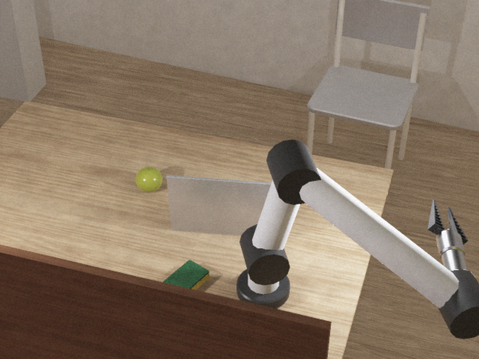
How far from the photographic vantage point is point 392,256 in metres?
1.928

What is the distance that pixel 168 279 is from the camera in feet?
7.384

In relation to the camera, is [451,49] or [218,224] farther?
[451,49]

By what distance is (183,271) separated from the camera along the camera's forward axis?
227.3 cm

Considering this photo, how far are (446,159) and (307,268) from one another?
7.087 ft

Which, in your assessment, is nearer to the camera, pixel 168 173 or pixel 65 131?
pixel 168 173

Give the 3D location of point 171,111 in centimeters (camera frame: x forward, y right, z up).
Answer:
(460.4, -37.6, 37.2)

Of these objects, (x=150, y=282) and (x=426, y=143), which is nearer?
(x=150, y=282)

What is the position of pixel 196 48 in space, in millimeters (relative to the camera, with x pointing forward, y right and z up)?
(4849, -249, 759)

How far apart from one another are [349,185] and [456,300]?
786 millimetres

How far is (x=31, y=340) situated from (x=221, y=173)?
100.9 centimetres

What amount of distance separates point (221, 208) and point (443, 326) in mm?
1458

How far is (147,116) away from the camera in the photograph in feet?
14.988

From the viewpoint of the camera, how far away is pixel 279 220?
2051 millimetres

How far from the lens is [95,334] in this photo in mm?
1715

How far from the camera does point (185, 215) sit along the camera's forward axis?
239.2 centimetres

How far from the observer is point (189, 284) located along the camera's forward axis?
223.6 centimetres
